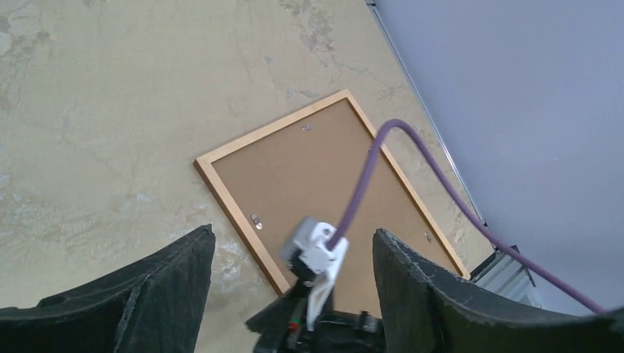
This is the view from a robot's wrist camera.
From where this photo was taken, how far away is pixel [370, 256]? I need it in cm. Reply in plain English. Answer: The range from the camera to pixel [370, 256] is 58.2 cm.
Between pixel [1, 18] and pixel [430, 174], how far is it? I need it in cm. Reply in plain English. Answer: Pixel [430, 174] and pixel [1, 18] sit about 73.6 cm from each other.
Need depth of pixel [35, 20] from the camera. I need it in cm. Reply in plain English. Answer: Measured from the camera, pixel [35, 20] is 45.7 cm away.
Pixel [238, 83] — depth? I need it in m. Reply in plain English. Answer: Pixel [238, 83] sits 0.577 m from the camera.
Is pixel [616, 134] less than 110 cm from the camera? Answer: Yes.
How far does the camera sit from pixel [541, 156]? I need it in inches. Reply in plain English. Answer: From the lens, pixel [541, 156] is about 27.3 in away.
